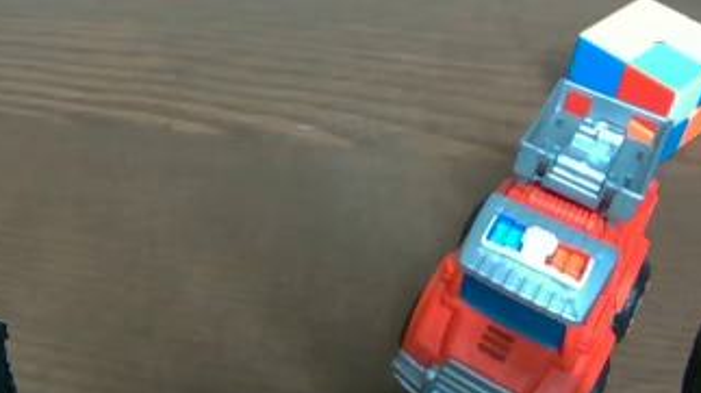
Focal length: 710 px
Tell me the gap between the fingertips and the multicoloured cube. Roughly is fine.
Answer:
About 25 cm.
